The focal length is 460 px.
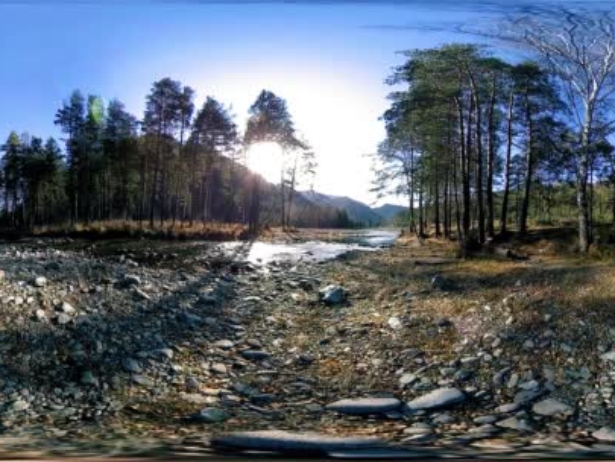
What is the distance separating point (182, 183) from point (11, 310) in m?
1.81

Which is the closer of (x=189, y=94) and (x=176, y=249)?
(x=189, y=94)

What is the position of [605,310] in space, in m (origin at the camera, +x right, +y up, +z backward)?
(2.50, -0.67, -3.92)

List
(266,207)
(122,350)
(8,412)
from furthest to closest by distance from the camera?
(266,207) → (122,350) → (8,412)

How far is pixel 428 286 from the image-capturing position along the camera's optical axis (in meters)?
4.85

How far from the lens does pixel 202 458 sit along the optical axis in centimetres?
122

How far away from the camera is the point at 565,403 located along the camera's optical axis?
2250 millimetres

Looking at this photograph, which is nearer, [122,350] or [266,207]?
[122,350]

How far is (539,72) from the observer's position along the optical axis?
2931 mm

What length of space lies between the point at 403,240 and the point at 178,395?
6.64m

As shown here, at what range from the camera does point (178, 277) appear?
6.56m

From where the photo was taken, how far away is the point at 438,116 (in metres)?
4.09

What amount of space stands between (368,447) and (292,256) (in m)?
5.84

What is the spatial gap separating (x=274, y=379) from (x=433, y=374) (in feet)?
3.49

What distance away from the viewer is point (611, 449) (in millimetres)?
1403

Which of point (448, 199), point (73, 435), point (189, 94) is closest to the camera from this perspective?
point (73, 435)

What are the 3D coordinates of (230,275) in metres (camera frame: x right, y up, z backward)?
(-1.10, -0.63, -6.43)

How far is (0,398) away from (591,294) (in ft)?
15.1

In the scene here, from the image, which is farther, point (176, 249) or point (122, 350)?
point (176, 249)

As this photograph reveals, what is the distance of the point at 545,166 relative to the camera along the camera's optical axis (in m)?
5.85

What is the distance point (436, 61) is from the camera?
2.84 metres

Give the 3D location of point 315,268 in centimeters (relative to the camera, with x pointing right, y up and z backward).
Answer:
(10, -53, -651)

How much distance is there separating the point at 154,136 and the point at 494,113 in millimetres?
3007
